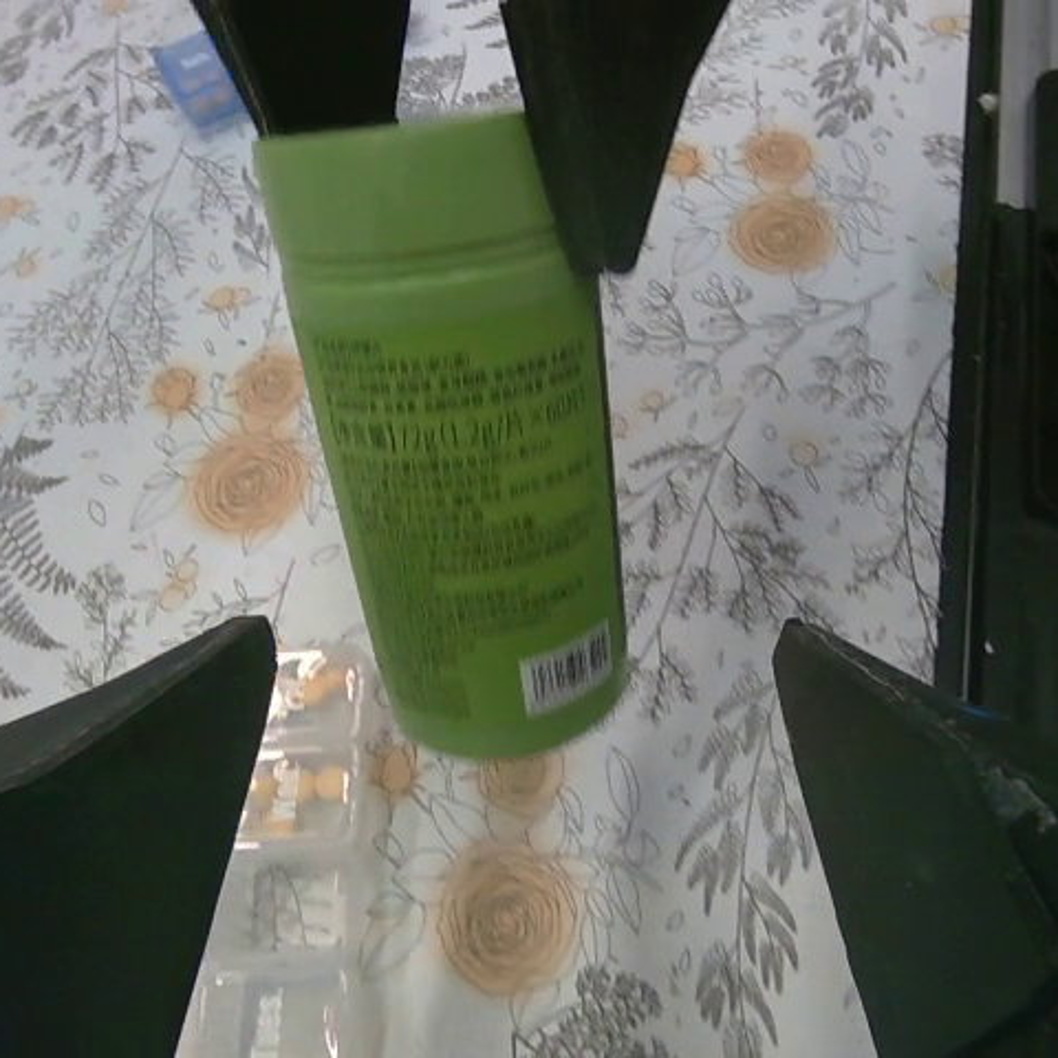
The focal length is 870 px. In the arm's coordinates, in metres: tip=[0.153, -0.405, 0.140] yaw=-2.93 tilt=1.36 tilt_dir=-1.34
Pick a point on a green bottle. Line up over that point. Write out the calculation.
Green bottle: pixel (450, 342)
Where the gripper would land: (525, 641)
Offset right in the picture ≈ -0.006 m
Offset up in the picture ≈ 0.026 m
Picture right, in the arm's axes = (cos(yaw), sin(yaw)) = (cos(-2.93), sin(-2.93)) = (-0.978, -0.210)
Picture up, in the arm's axes = (-sin(yaw), cos(yaw)) = (0.210, -0.978)
Move = offset right × picture right + offset up × picture up = -0.006 × (-0.978, -0.210) + 0.026 × (0.210, -0.978) = (0.011, -0.024) m
Target = tip + move = (0.153, -0.405) + (0.011, -0.024) = (0.164, -0.429) m
Length of the move = √(0.011² + (-0.024)²) = 0.026 m
Lined up to begin with (within 0.02 m)? 0.026 ≥ 0.02, so no
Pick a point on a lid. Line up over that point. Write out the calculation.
Lid: pixel (446, 186)
Where the gripper would land: (525, 641)
Offset right in the picture ≈ -0.003 m
Offset up in the picture ≈ 0.038 m
Picture right, in the arm's axes = (cos(yaw), sin(yaw)) = (cos(-2.93), sin(-2.93)) = (-0.978, -0.210)
Picture up, in the arm's axes = (-sin(yaw), cos(yaw)) = (0.210, -0.978)
Move = offset right × picture right + offset up × picture up = -0.003 × (-0.978, -0.210) + 0.038 × (0.210, -0.978) = (0.011, -0.037) m
Target = tip + move = (0.153, -0.405) + (0.011, -0.037) = (0.164, -0.442) m
Length of the move = √(0.011² + (-0.037)²) = 0.039 m
Lined up to begin with (within 0.02 m)? 0.039 ≥ 0.02, so no
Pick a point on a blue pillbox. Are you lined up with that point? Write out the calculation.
Blue pillbox: pixel (190, 67)
Where the gripper would land: (525, 641)
Offset right in the picture ≈ -0.161 m
Offset up in the picture ≈ 0.307 m
Picture right, in the arm's axes = (cos(yaw), sin(yaw)) = (cos(-2.93), sin(-2.93)) = (-0.978, -0.210)
Picture up, in the arm's axes = (-sin(yaw), cos(yaw)) = (0.210, -0.978)
Move = offset right × picture right + offset up × picture up = -0.161 × (-0.978, -0.210) + 0.307 × (0.210, -0.978) = (0.222, -0.266) m
Target = tip + move = (0.153, -0.405) + (0.222, -0.266) = (0.375, -0.671) m
Length of the move = √(0.222² + (-0.266)²) = 0.346 m
Lined up (within 0.02 m)? 0.346 ≥ 0.02, so no
